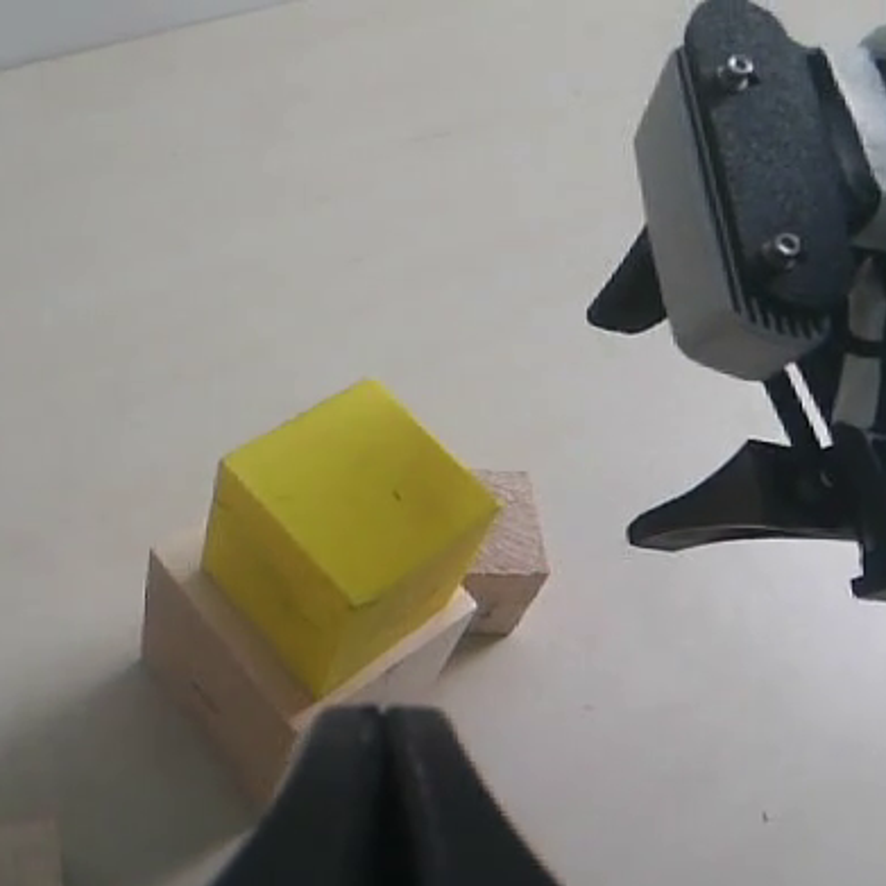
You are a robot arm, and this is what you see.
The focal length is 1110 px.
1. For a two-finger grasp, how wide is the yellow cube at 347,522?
8 cm
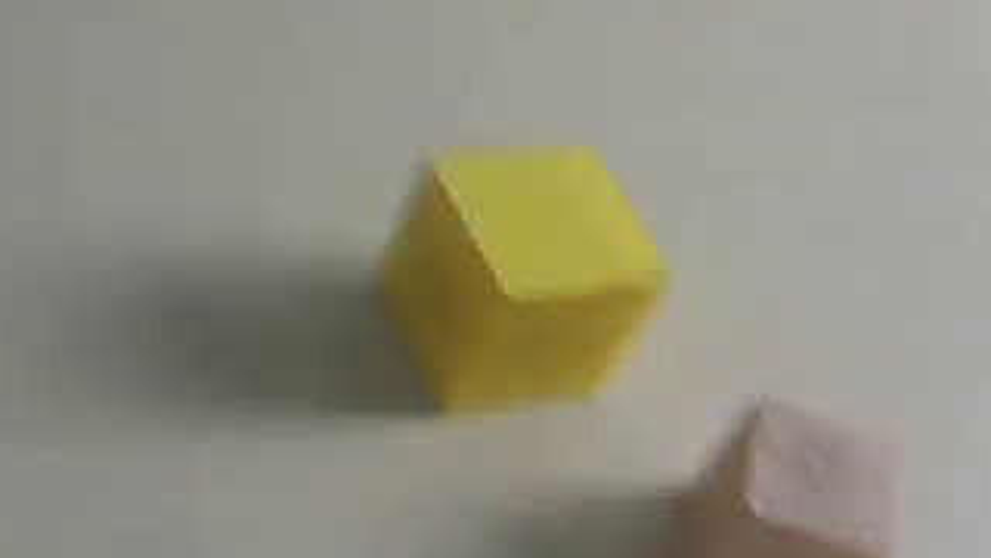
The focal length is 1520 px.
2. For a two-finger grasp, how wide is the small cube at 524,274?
9 cm
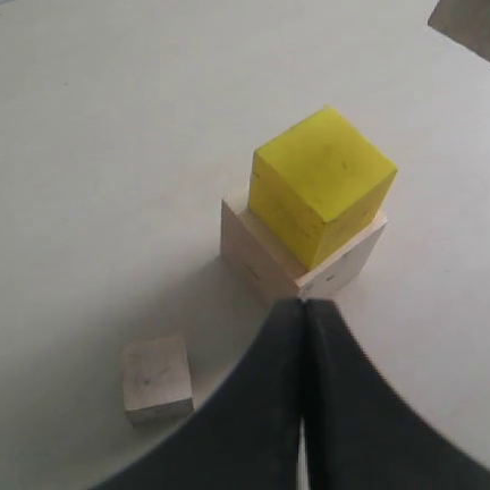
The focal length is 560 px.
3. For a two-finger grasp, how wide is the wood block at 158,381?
4 cm
